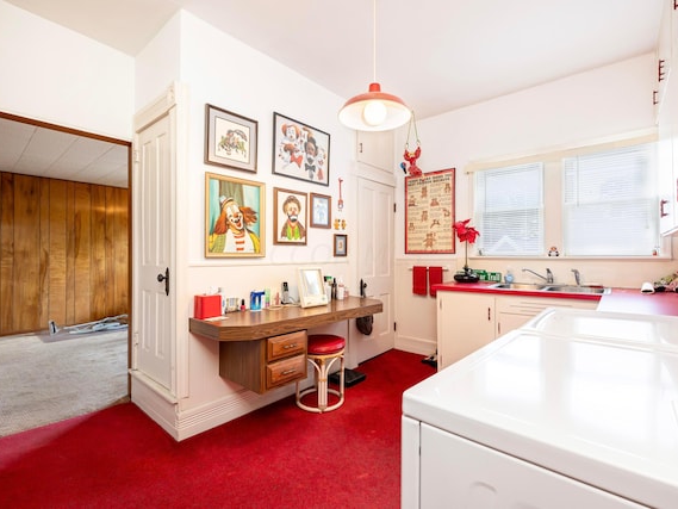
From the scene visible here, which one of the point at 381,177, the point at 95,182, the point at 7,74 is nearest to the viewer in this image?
the point at 7,74

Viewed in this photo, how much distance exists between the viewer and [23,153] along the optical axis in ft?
14.4

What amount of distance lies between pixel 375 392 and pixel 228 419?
1.22 meters

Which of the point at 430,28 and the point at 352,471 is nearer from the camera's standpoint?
the point at 352,471

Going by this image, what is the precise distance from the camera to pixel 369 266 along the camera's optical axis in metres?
3.81

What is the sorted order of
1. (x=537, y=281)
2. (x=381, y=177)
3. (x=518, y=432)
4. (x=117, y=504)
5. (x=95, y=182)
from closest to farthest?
(x=518, y=432), (x=117, y=504), (x=537, y=281), (x=381, y=177), (x=95, y=182)

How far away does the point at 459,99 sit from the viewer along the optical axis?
3.56 metres

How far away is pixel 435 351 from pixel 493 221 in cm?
161

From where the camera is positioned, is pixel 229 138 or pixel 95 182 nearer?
pixel 229 138

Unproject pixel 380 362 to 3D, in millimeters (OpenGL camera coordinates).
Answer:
(467, -1204, -3696)

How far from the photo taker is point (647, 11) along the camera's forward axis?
2.24 metres

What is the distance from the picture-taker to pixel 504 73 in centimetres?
303

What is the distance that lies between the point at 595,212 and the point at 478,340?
159cm

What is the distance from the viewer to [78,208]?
19.1 feet

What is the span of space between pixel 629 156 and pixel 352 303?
2732 millimetres

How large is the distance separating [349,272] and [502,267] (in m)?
1.60

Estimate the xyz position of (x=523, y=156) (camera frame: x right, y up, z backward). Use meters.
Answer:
(1.88, 0.99, -3.35)

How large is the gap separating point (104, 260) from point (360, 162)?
5178 millimetres

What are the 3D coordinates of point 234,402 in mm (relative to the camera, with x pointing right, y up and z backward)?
(-778, -1100, -2501)

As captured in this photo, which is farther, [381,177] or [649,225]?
[381,177]

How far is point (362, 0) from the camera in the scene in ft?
7.09

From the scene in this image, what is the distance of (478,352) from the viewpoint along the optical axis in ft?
3.18

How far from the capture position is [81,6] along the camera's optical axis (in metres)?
2.21
